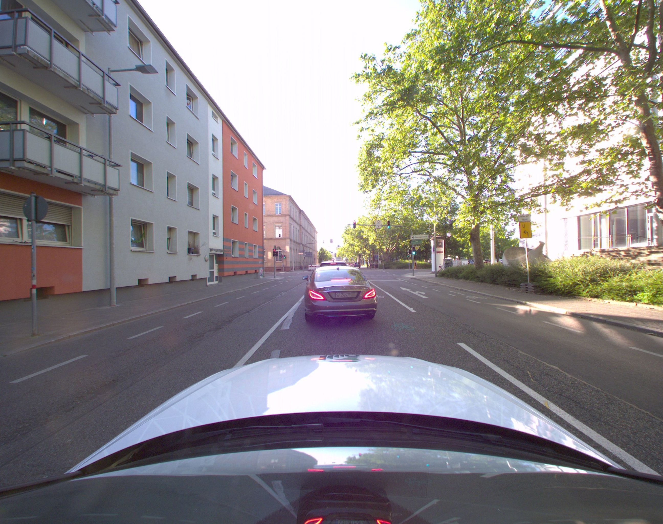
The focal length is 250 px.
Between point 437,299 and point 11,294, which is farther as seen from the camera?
point 437,299

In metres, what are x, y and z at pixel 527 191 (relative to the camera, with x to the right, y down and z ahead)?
(11.00, -3.91, 14.28)

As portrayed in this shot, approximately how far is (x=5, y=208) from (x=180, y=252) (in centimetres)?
682

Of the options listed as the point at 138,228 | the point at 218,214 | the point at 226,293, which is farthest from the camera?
the point at 218,214

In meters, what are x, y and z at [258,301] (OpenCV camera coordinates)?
(-3.24, 1.70, 10.43)

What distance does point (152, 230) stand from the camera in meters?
11.4

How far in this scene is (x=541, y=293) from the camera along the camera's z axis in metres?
10.5

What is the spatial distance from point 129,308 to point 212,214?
30.6 ft

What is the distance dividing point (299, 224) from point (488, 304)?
1947 inches

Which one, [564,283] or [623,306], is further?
[564,283]

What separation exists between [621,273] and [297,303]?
38.6ft

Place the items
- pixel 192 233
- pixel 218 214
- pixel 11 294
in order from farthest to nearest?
pixel 218 214, pixel 192 233, pixel 11 294

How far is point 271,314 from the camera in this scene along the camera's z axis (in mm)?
7651

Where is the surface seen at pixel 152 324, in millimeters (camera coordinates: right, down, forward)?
(-5015, 1728, 6764)

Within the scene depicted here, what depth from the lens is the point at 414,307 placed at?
8207mm

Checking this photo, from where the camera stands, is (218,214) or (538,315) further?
(218,214)

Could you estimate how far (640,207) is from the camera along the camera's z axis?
7.53m

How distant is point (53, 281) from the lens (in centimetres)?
738

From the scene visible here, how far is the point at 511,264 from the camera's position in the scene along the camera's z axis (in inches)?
514

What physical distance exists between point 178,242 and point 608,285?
1808cm

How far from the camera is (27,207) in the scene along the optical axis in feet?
23.1

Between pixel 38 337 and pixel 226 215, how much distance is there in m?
14.4

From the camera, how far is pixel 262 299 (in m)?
11.1
